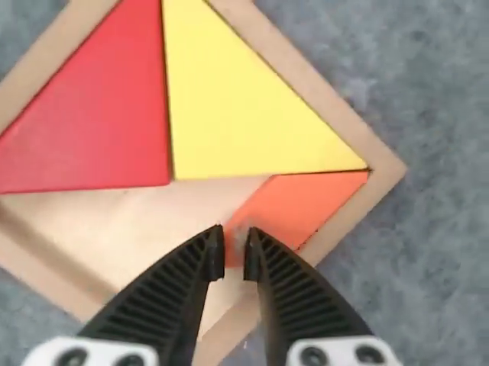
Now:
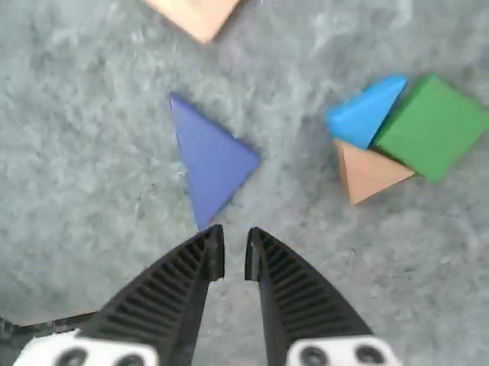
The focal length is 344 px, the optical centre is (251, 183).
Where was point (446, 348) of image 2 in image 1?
out of view
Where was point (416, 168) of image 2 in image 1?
out of view
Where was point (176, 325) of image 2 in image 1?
on the gripper
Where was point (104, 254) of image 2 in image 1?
out of view
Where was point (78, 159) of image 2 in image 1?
out of view
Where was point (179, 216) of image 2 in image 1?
out of view
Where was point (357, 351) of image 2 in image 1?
on the gripper
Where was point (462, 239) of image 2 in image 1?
out of view
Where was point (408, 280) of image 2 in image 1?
out of view
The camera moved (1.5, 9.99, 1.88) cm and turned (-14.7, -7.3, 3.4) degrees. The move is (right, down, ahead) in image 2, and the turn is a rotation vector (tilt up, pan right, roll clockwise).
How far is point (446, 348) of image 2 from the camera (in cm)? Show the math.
Match in image 1: out of view, so can't triangulate
Depth: about 21.5 cm
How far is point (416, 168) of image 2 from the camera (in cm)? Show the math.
Match in image 1: out of view, so can't triangulate
Depth: about 15.7 cm
